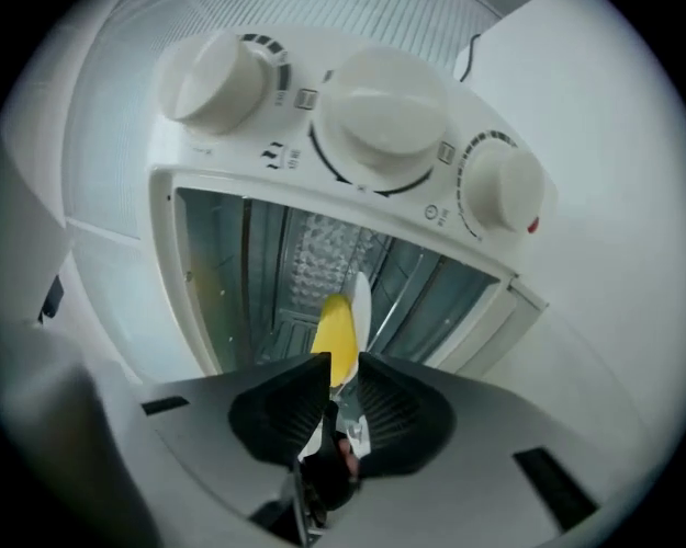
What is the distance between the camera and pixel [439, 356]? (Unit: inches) Around 5.7 inches.
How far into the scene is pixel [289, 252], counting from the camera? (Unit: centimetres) Around 33.6 centimetres.
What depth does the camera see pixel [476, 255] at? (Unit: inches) Around 3.2 inches.
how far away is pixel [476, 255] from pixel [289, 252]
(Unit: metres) Around 0.321 metres.
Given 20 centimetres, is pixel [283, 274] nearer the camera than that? No.
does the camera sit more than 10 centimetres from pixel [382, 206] No.
